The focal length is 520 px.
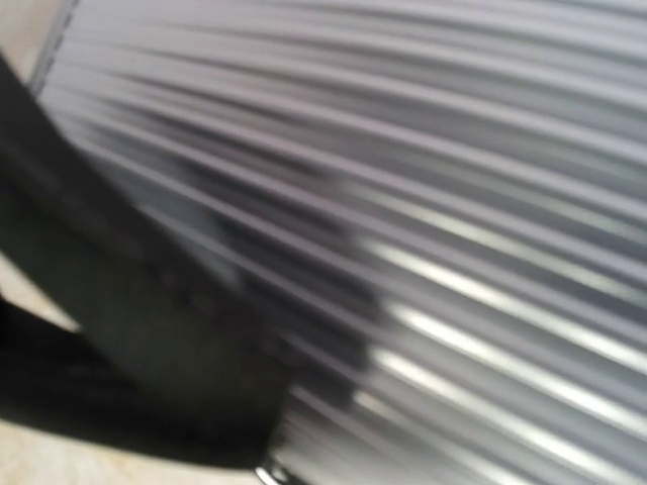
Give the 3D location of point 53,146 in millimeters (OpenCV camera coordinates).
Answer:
(-30, -11, 53)

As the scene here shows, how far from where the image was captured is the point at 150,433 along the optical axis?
5.4 centimetres

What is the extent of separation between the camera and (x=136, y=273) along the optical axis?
46 mm

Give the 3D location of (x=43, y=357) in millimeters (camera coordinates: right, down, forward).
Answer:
(-39, 16, 67)

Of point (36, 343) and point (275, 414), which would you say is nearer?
point (275, 414)

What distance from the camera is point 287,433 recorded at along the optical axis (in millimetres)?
57

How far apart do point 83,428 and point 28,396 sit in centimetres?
1.0

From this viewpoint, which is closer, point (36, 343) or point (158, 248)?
point (158, 248)

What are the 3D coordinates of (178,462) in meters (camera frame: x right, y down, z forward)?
(-0.016, 0.025, 0.054)

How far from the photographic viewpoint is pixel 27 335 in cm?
7.3

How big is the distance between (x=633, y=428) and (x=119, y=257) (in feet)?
0.160

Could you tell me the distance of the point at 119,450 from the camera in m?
0.058

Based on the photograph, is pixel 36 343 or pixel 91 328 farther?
pixel 36 343

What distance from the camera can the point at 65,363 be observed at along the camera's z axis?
0.214 feet

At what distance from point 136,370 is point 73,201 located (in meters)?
0.018

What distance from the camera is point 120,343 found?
48 mm

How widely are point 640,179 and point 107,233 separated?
50mm

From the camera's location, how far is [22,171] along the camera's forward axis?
0.047m

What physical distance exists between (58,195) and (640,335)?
0.056 meters

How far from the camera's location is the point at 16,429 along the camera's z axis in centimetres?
19.5
